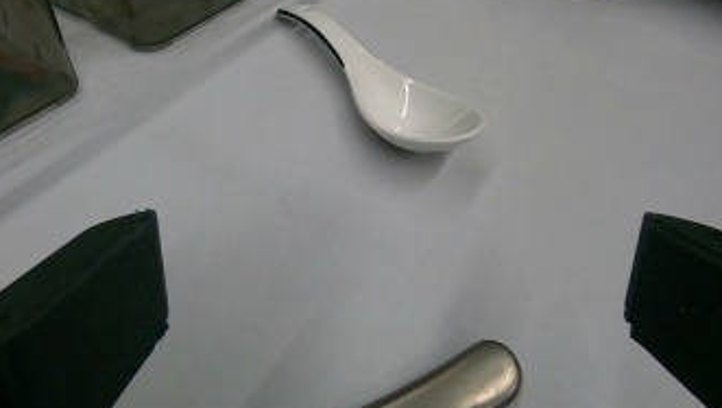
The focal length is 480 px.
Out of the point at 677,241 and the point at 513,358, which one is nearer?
the point at 677,241

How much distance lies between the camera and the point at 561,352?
14.8 cm

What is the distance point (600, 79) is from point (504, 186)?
0.356ft

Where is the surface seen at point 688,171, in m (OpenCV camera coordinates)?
(0.147, -0.015, 0.213)

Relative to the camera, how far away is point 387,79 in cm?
20.7

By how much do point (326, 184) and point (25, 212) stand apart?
0.332 feet

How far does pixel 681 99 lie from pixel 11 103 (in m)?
0.308

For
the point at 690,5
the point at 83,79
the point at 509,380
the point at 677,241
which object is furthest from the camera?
the point at 690,5

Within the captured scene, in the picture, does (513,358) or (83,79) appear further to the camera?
(83,79)

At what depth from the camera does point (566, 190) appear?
0.637 ft

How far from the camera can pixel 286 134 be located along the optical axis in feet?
0.631

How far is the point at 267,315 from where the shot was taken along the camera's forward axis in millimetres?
143

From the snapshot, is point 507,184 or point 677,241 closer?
point 677,241

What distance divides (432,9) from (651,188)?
0.152 m

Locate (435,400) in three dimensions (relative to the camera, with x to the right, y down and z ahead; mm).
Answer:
(20, 53, 129)

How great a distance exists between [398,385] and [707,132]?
0.209 meters

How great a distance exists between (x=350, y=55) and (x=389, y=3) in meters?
0.083

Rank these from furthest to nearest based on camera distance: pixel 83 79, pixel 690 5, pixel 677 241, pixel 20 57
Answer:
pixel 690 5 > pixel 83 79 > pixel 20 57 > pixel 677 241

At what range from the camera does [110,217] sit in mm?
155

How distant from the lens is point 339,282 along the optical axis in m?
0.153

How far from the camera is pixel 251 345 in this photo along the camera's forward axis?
13.6 cm

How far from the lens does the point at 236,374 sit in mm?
130

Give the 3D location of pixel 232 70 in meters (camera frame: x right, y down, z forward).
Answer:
(-0.058, -0.061, 0.213)
